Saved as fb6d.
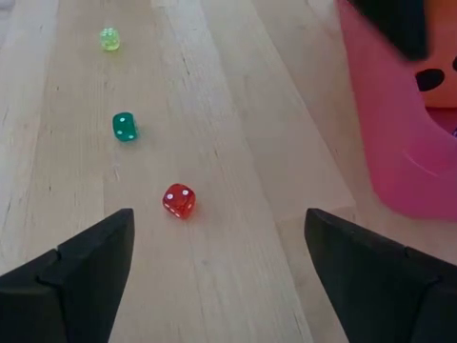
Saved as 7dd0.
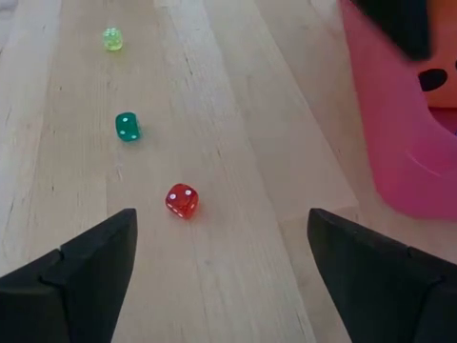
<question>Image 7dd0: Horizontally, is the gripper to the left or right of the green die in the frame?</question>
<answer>right</answer>
